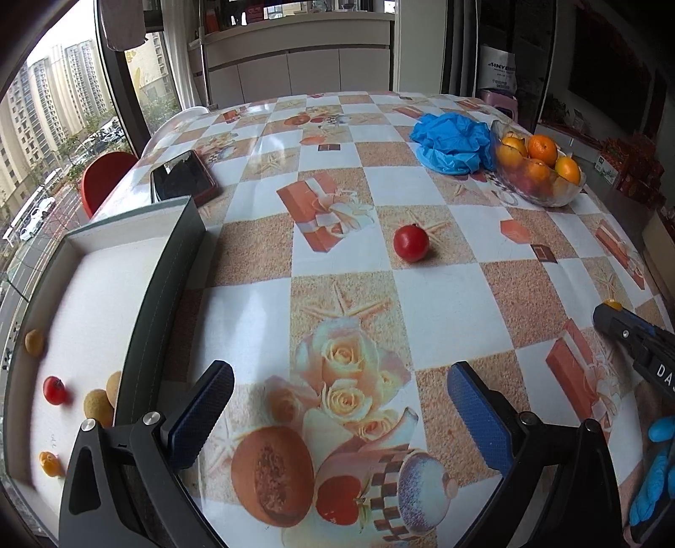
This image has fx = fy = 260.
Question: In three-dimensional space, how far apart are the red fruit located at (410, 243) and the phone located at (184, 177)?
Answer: 26.1 cm.

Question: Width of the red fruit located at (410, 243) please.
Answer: 2.4 cm.

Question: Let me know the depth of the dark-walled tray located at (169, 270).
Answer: 14.0 cm.

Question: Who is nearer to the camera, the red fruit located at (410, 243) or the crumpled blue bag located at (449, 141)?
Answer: The red fruit.

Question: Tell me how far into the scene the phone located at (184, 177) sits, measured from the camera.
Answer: 24.2 cm.

